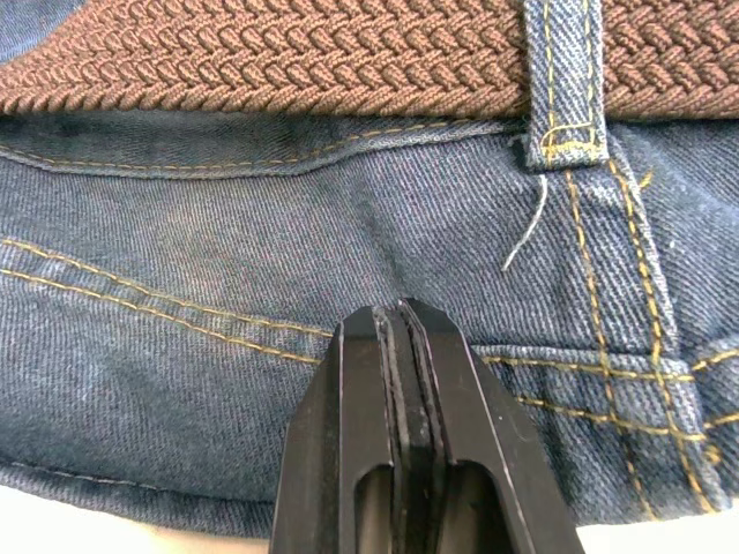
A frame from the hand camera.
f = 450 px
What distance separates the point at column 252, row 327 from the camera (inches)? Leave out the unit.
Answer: 4.0
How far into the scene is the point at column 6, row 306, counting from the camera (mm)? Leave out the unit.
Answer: 102
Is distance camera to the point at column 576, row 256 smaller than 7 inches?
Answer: Yes.
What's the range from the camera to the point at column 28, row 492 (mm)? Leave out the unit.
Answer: 91
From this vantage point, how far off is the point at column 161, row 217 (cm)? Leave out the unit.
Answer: 11.4
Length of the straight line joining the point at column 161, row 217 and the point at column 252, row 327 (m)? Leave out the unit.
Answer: 0.040
